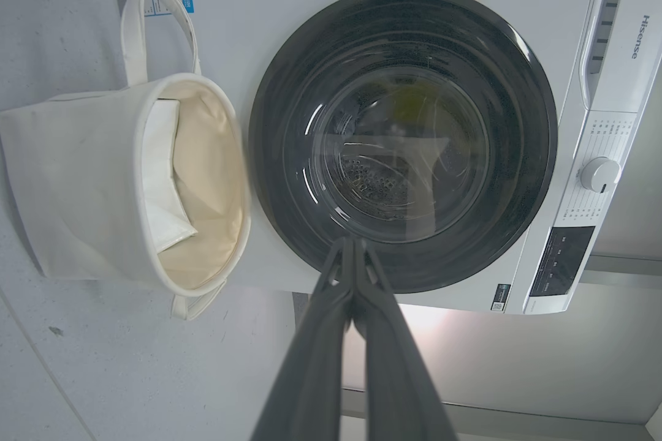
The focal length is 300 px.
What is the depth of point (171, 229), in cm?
52.2
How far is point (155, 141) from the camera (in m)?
0.487
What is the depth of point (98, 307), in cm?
48.8
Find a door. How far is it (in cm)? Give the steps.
Pixel: (399, 37)
Endpoints: (249, 146), (556, 146)
Size in pixels = 556 - 249 = 307 px
Real size ≈ 47.2 cm
Depth = focal length · real size / size in pixels = 300 · 47.2 / 307 = 46.1 cm
